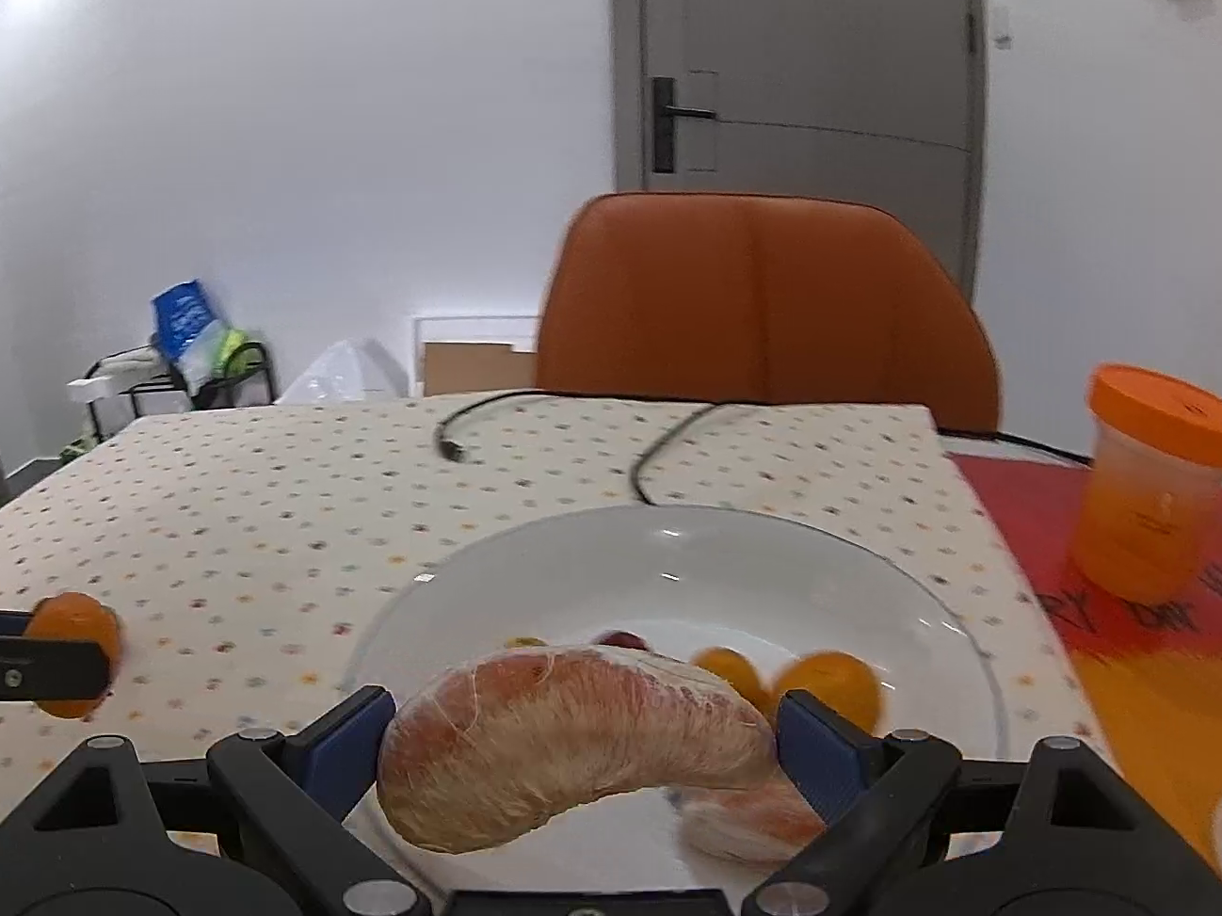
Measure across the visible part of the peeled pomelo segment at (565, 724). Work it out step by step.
Actual size ≈ 3.0 cm
Endpoints: (547, 647), (584, 803)
Size in the image = √((584 - 547)² + (803 - 647)²) = 160 px
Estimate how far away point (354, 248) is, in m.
1.68
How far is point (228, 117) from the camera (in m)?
1.52
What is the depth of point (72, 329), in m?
1.90
